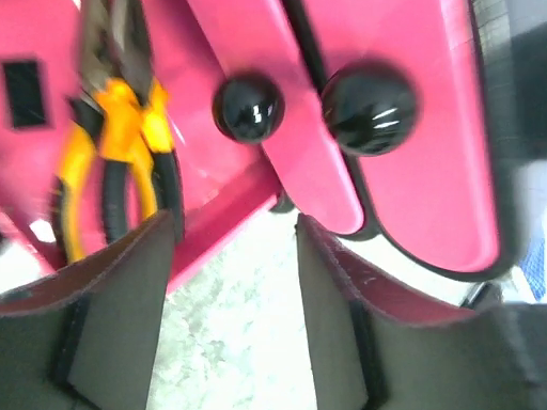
- which farther the pliers at <121, 126> or the knob at <368, 97>: pliers
- the knob at <368, 97> aperture needed (cm): 2.8
- distance between the pliers at <121, 126> and the knob at <368, 97> (cm): 11.6
